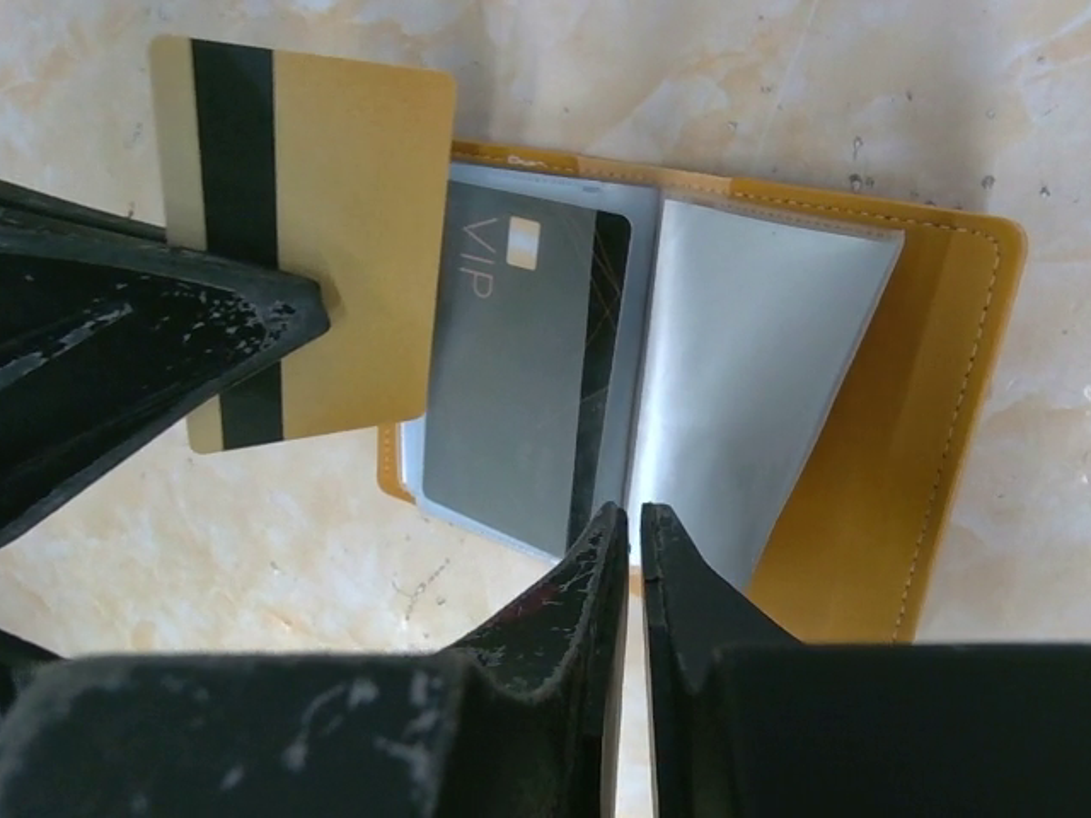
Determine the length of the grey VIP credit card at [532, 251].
3.3 inches

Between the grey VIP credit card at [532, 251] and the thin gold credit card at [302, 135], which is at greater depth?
the grey VIP credit card

